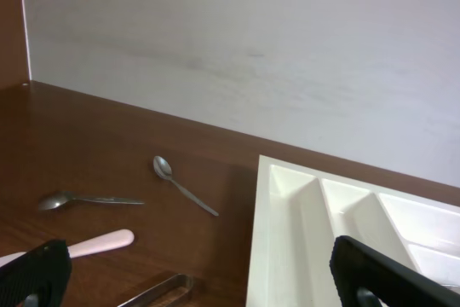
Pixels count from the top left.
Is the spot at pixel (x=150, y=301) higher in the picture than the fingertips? no
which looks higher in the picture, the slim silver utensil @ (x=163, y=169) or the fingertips the slim silver utensil @ (x=163, y=169)
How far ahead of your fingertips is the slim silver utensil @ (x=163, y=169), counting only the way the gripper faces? 0.312 m
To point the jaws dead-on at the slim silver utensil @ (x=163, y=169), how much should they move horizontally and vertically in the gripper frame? left 0.063 m and down 0.142 m
